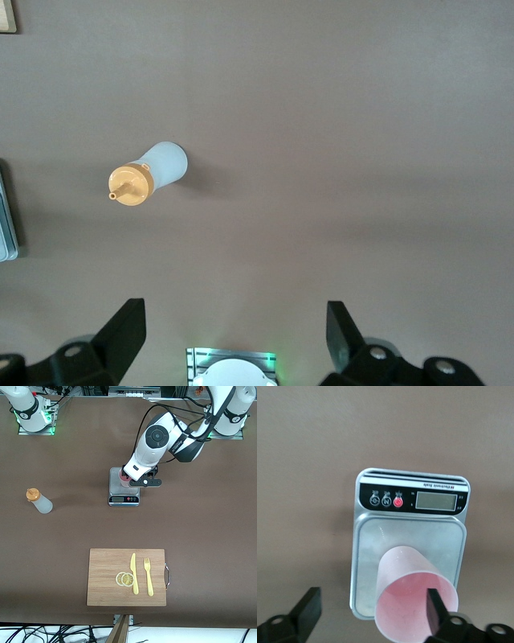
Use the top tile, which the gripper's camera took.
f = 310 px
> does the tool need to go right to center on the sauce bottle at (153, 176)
no
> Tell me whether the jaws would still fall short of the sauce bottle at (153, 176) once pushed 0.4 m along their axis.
no
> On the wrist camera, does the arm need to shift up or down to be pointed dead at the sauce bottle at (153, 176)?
up
